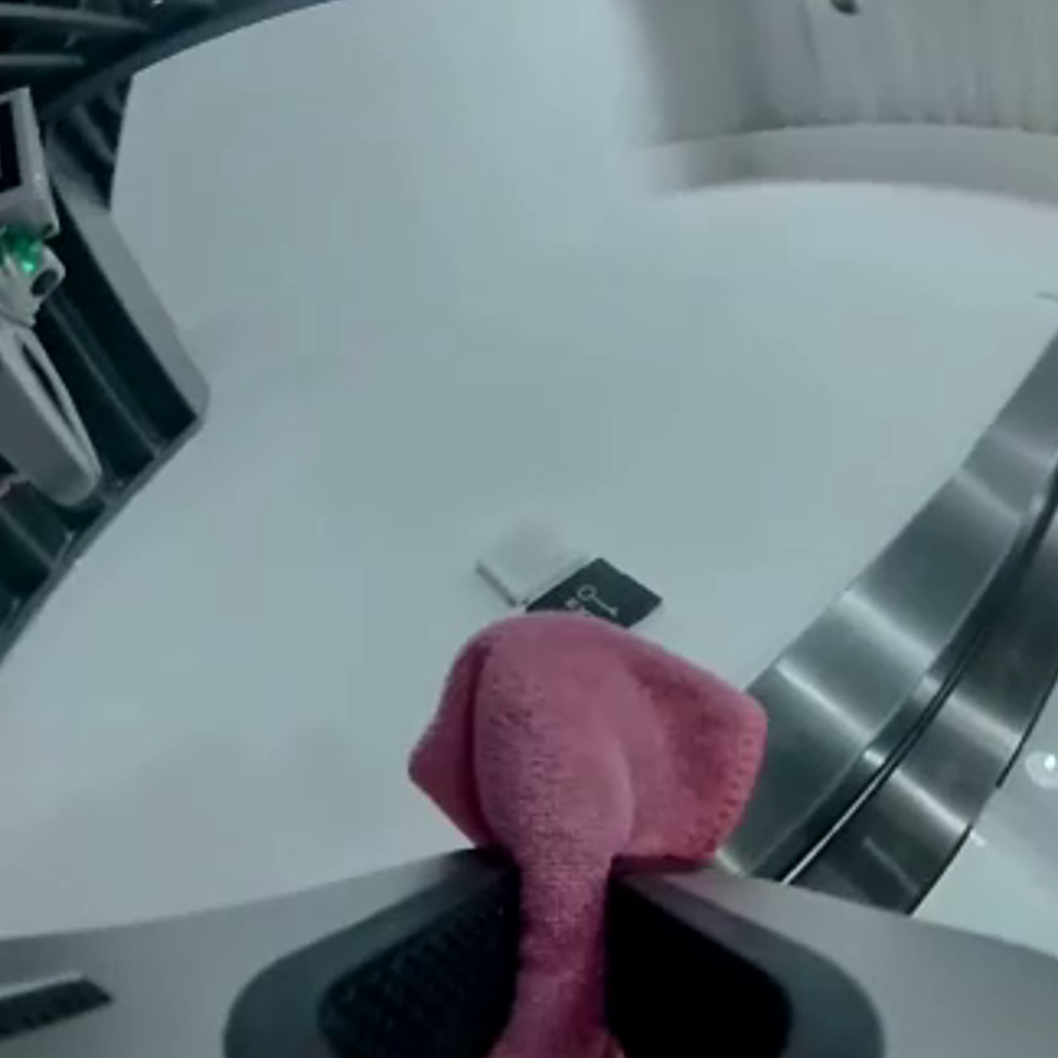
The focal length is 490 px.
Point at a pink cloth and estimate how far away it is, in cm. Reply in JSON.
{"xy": [576, 749], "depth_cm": 10.4}
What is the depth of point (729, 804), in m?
0.107
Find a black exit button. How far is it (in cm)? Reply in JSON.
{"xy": [599, 592], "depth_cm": 40.6}
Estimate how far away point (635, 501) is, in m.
0.475
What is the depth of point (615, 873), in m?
0.095
